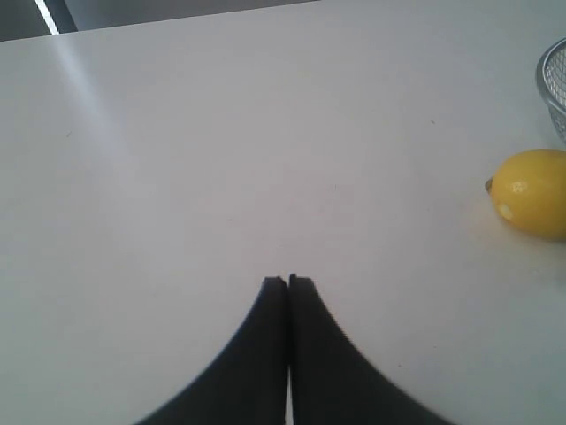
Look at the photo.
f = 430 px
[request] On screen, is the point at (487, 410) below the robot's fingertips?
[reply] Yes.
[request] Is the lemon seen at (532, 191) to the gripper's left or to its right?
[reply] I'd say right.
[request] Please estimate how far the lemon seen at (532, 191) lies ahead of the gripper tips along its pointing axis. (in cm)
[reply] 14.3 centimetres forward.
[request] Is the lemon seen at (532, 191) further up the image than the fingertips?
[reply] Yes.
